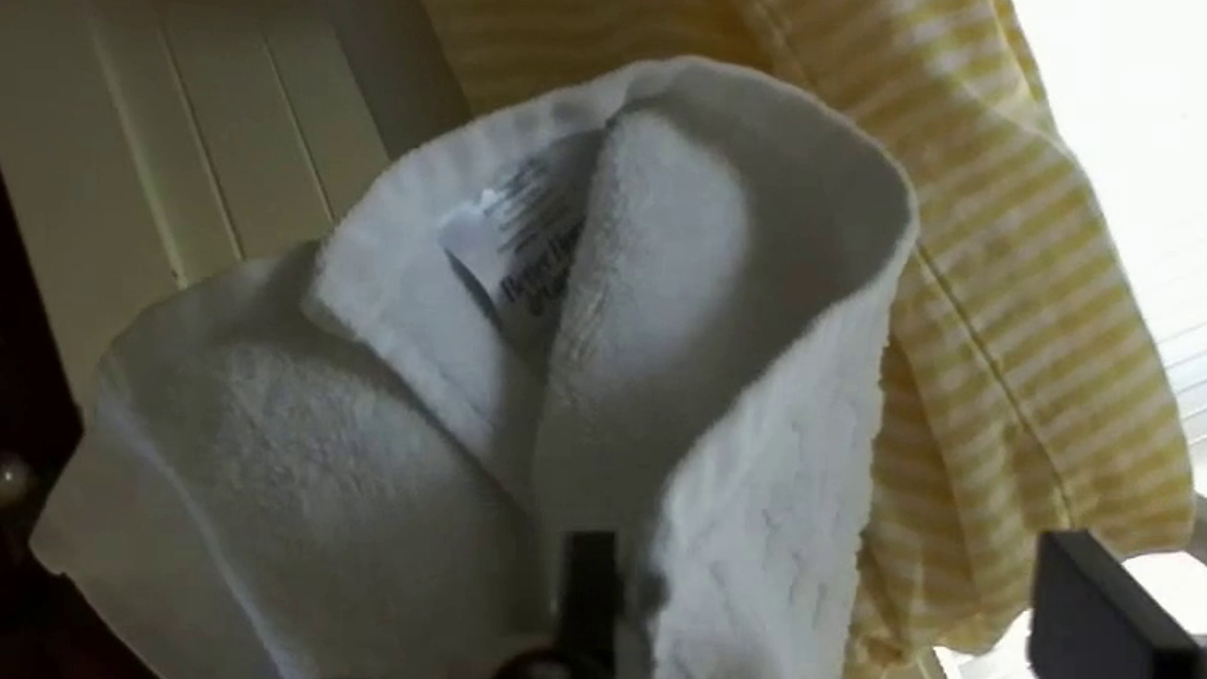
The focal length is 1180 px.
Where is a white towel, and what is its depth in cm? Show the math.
Position in the image: (322, 483)
Endpoints: (116, 340), (872, 463)
Size in the image = √((872 − 116)² + (463 − 340)²) = 766 px
Physical size ≈ 13.8 cm
Distance = focal length × physical size / size in the image = 1180 × 13.8 / 766 = 21.3 cm
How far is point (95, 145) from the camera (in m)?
0.97
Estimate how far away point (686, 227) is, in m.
0.24
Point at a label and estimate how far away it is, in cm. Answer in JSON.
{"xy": [523, 246], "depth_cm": 24.3}
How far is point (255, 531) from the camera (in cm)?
20.3
